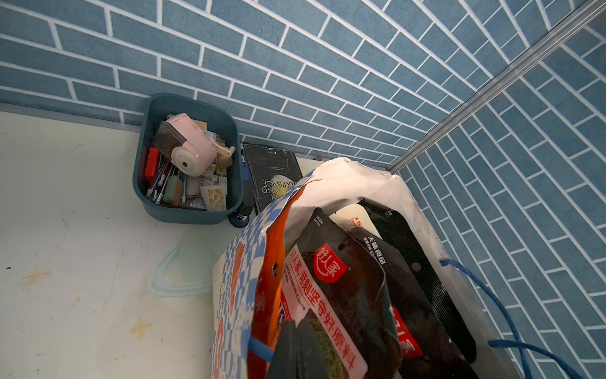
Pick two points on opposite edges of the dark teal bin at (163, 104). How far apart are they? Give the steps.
True size ≈ 23.9 cm
Opposite edges: (181, 223), (201, 102)
Size in pixels = √((201 - 181)² + (223 - 102)²) = 123 px
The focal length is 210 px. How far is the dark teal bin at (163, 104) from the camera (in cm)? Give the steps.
Depth = focal length × true size / size in pixels = 210 × 23.9 / 123 = 40.8 cm
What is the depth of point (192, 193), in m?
0.374
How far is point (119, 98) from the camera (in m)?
0.392
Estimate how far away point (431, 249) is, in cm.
22.6
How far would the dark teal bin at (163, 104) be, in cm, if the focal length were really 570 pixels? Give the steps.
Depth = focal length × true size / size in pixels = 570 × 23.9 / 123 = 110.8 cm
